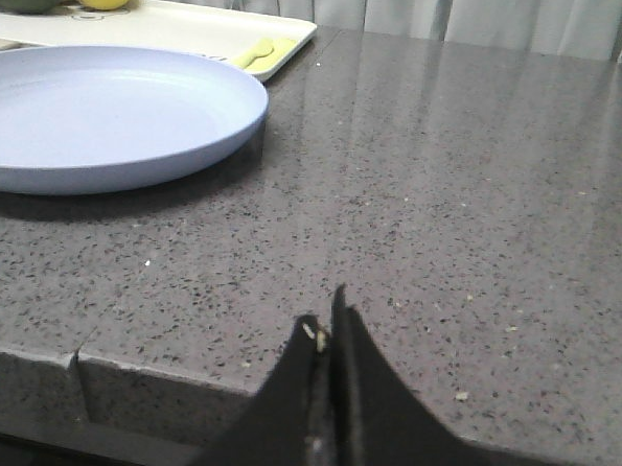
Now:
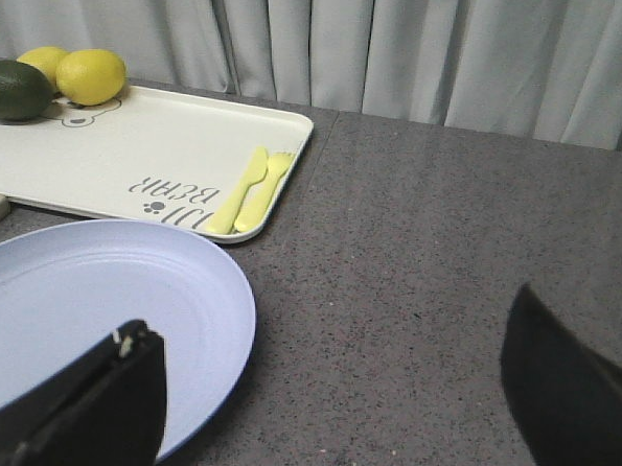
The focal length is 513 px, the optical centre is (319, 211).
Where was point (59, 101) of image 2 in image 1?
[70, 7]
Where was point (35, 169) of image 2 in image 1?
[46, 38]
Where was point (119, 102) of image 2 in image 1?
[128, 11]
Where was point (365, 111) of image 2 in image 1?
[367, 28]
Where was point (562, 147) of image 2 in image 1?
[558, 58]
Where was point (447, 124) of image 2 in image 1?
[447, 39]
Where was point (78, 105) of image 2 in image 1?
[89, 8]
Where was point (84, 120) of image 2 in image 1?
[93, 17]
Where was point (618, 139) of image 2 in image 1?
[612, 50]
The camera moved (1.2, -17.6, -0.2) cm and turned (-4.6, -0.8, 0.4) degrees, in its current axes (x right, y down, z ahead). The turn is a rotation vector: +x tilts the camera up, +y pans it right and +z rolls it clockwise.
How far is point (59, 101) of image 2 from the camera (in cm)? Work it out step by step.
Same point in image 1: (70, 7)
Lens distortion: small
Without the rotation = (70, 7) rotated by (4.6, 0.8, -0.4) degrees = (68, -39)
Disparity in y = -39 - 101 = -140 px
Pixels from centre = -39 - 211 = -250 px
Depth = (focal length × move down - pixels from centre × move ahead) / disparity = (513 × (-17.6) - (-250) × (-0.2)) / (-140) = (-9028.8 - 50) / (-140) = -9078.8 / (-140) = 64.8 cm
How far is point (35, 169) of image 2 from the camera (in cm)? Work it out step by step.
Same point in image 1: (46, 38)
Lens distortion: small
Without the rotation = (46, 38) rotated by (4.6, 0.8, -0.4) degrees = (46, -6)
Disparity in y = -6 - 169 = -175 px
Pixels from centre = -6 - 211 = -217 px
Depth = (focal length × move down - pixels from centre × move ahead) / disparity = (513 × (-17.6) - (-217) × (-0.2)) / (-175) = (-9028.8 - 43.4) / (-175) = -9072.2 / (-175) = 51.8 cm
